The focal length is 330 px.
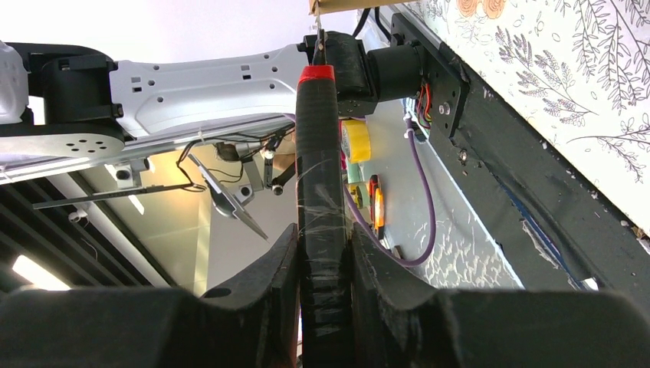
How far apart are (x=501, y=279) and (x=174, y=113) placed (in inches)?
14.63

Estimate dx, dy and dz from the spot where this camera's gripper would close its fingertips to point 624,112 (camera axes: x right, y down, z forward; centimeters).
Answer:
(16.4, -6.0, 3.1)

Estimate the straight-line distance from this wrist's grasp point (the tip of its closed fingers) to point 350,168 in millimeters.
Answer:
786

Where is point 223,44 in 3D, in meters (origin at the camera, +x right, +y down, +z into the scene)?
(-0.204, -0.279, 0.644)

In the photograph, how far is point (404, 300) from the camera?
6.4 centimetres

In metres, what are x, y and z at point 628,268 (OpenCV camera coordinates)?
(0.179, 0.048, 0.196)

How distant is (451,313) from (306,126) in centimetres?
9.7

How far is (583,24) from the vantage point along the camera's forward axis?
193 mm

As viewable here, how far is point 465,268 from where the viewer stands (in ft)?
1.329

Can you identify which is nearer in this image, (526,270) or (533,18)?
(533,18)

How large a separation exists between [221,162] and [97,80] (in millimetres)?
569

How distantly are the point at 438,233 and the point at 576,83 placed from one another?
0.293 metres

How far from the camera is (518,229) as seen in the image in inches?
11.26

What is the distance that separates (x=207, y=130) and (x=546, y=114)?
67.3 cm

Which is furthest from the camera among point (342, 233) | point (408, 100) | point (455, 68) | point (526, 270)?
point (408, 100)

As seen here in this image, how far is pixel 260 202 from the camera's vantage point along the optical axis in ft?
8.615

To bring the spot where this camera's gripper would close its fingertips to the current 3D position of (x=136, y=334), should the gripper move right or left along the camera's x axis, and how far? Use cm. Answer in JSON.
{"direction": "left", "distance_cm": 1.7}

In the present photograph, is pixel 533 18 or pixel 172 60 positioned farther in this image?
pixel 172 60

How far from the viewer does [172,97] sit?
327 millimetres

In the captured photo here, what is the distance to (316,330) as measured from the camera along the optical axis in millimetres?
105

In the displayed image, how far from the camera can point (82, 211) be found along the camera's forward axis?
2747 mm

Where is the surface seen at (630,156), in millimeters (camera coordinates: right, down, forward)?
(168, -18, 182)

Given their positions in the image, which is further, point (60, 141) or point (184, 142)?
point (184, 142)

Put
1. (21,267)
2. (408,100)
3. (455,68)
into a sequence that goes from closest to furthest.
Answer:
(455,68) < (408,100) < (21,267)

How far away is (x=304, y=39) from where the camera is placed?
35.5 centimetres

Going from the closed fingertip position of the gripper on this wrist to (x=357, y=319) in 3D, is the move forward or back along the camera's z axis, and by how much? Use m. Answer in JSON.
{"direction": "back", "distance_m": 0.040}

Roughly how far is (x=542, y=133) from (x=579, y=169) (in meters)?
0.038
